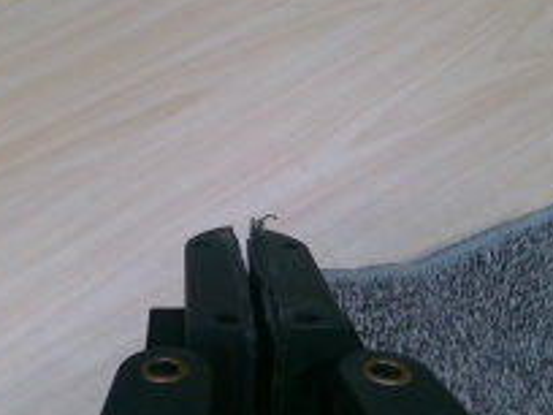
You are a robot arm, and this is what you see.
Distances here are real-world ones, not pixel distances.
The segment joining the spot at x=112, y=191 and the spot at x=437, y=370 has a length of 0.131m.
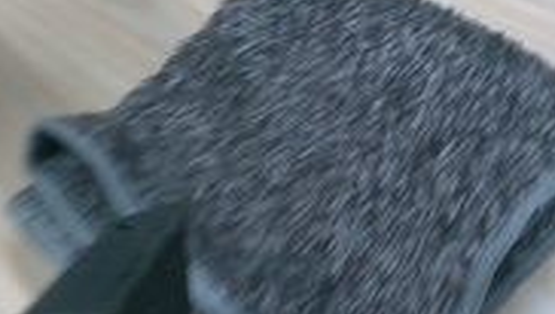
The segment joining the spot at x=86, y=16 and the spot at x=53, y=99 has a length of 0.049m.
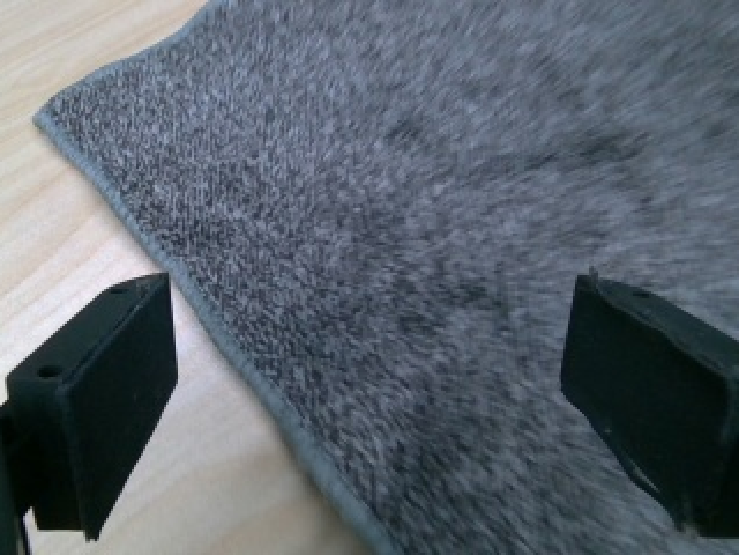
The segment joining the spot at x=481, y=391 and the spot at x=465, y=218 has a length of 0.055m.
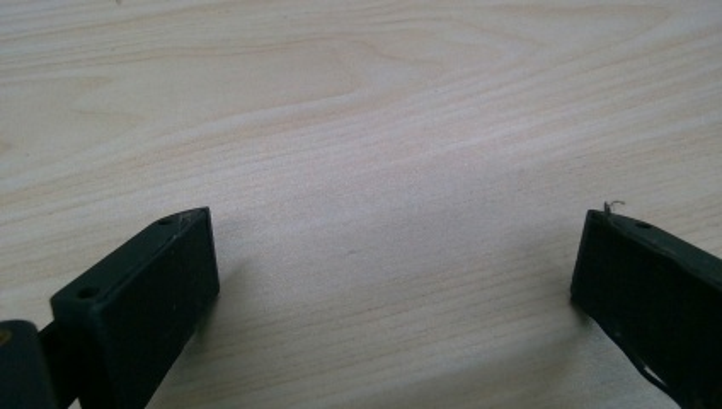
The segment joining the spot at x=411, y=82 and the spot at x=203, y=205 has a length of 0.080m.
